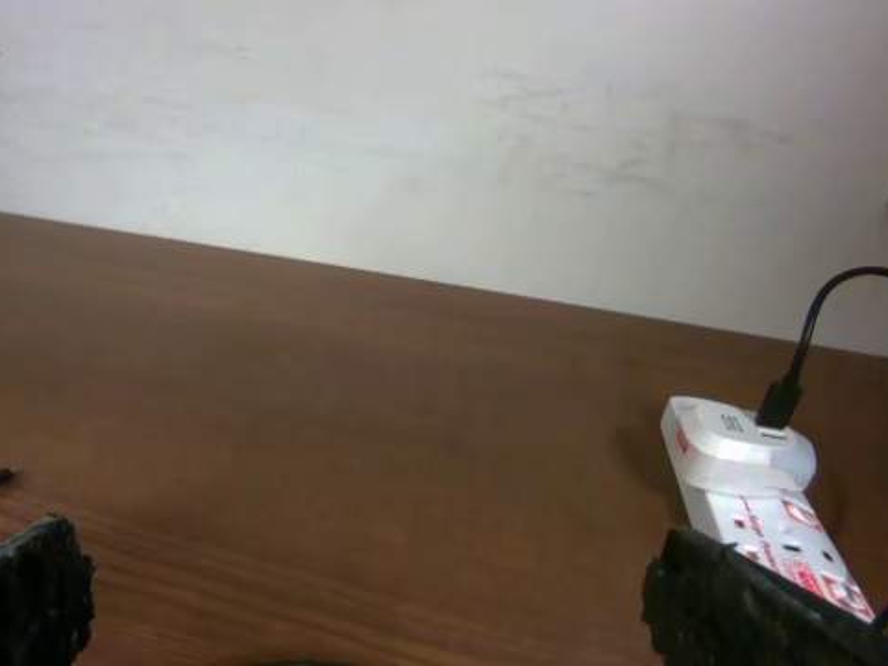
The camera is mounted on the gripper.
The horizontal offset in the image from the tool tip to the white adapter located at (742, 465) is 20.0 cm to the right.
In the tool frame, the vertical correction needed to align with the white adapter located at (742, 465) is 13.1 cm down.
